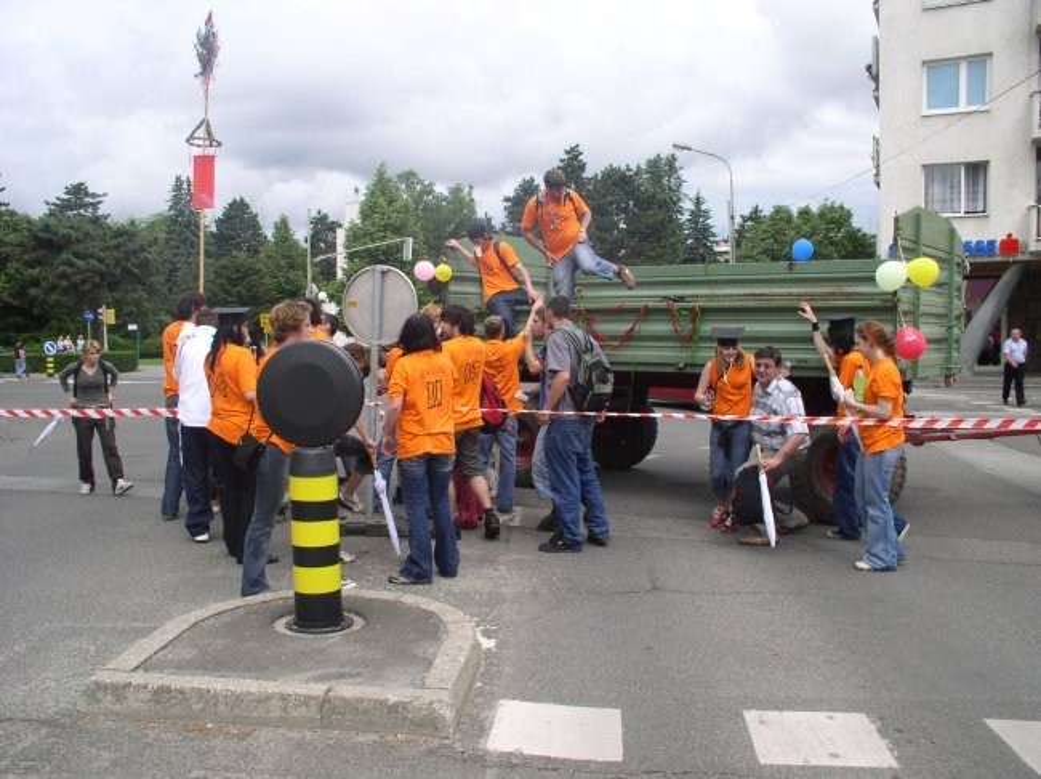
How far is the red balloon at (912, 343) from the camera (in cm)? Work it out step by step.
Endpoints: (910, 326), (910, 360)
Physical size ≈ 27.2 cm
Size in pixels = 360 − 326 = 34 px
Focal length ≈ 980 px
Distance = focal length × physical size ÷ size in pixels = 980 × 27.2 ÷ 34 = 784.0 cm
